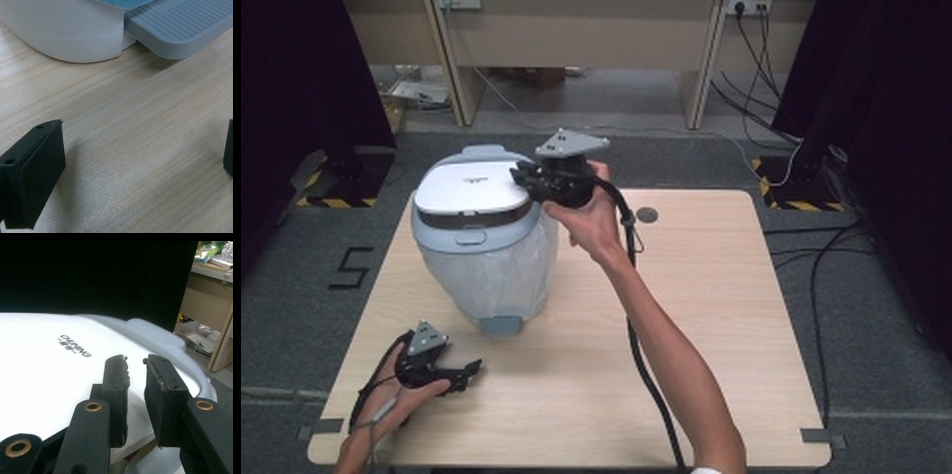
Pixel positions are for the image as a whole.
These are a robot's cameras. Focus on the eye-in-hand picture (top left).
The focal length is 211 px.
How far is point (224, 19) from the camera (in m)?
0.121
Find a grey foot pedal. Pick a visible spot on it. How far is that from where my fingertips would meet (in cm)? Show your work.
Where the fingertips would meet: pixel (147, 128), depth: about 11.2 cm
Grey foot pedal: pixel (187, 24), depth: about 11.6 cm
Ahead = object depth - fingertip depth = 11.6 - 11.2 = 0.4 cm
Right of the fingertips: about 2.2 cm
Down from the fingertips: about -5.7 cm
Straight-line distance = sqrt(ahead^2 + right^2 + down^2) = sqrt(0.4^2 + 2.2^2 + (-5.7)^2) = 6.1 cm
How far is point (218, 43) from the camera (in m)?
0.162
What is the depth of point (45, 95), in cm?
13.1
